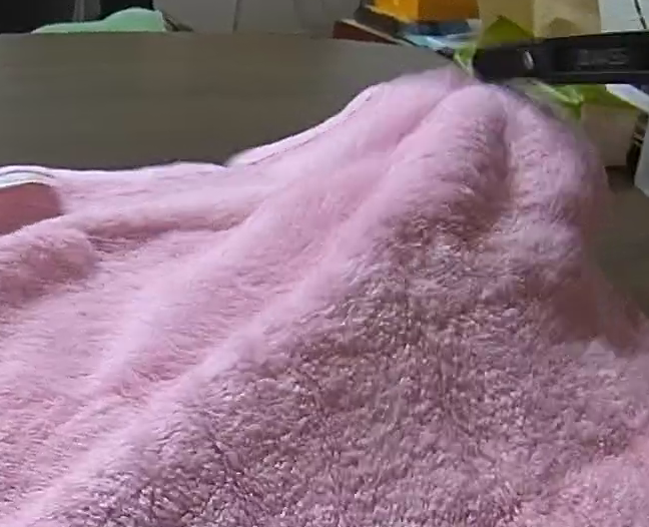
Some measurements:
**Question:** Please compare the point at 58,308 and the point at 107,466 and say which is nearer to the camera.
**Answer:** Going with the point at 107,466.

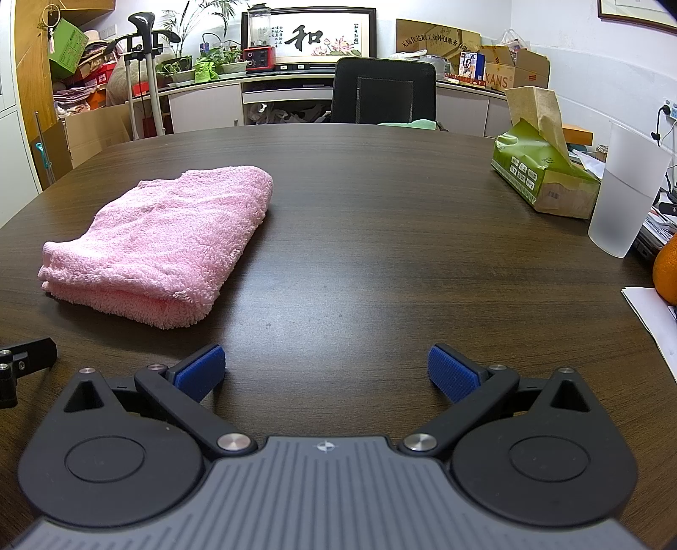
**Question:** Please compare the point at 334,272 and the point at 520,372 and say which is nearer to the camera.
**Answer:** Going with the point at 520,372.

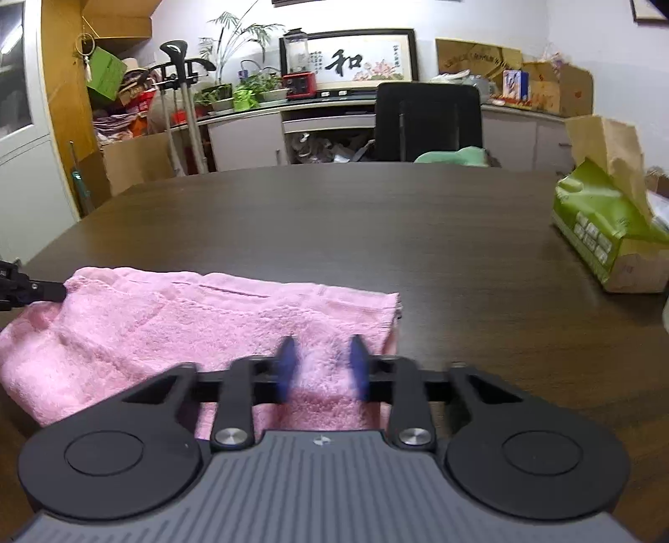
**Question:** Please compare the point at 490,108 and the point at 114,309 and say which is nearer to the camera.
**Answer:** Going with the point at 114,309.

